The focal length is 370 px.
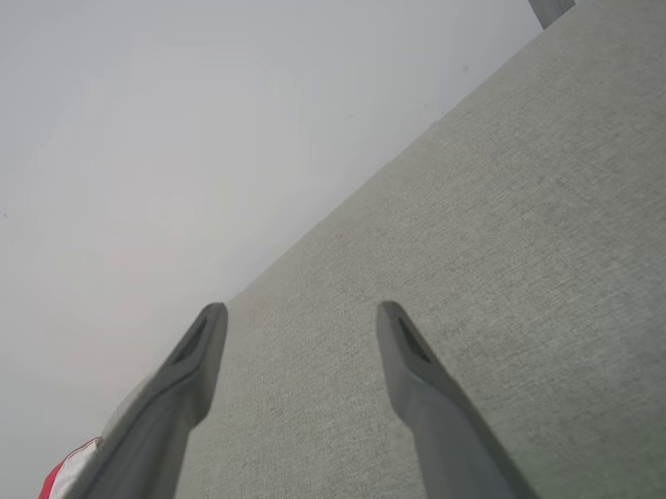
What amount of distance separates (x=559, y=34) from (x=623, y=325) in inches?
11.03

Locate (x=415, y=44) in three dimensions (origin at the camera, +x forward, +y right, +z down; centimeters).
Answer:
(50.0, 11.0, -27.5)

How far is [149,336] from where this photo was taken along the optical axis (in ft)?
2.409

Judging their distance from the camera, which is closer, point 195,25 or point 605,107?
point 605,107

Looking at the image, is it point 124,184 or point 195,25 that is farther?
point 124,184

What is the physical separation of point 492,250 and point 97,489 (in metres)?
0.217

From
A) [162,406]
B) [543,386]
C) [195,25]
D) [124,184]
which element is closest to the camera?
[162,406]

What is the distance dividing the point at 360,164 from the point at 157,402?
1.796 ft

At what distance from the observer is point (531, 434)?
16.4 centimetres

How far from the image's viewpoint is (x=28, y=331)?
0.694m

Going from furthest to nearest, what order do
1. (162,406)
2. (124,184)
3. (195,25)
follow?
(124,184) → (195,25) → (162,406)

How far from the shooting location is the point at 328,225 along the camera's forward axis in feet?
1.358

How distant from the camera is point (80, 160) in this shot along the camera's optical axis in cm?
52.3

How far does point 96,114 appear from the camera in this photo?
0.491m

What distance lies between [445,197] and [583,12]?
21.1cm

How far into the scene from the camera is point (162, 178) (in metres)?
0.555

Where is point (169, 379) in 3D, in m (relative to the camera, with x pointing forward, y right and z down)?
(0.075, -0.035, 0.028)

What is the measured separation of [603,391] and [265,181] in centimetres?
50.6

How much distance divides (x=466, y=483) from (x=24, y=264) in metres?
0.802

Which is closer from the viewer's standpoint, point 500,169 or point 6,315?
point 500,169

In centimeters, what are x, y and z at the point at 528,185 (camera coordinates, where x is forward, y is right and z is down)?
(23.2, 11.7, -3.9)

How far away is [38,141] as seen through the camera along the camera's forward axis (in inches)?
19.71

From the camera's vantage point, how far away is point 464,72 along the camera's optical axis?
528 millimetres
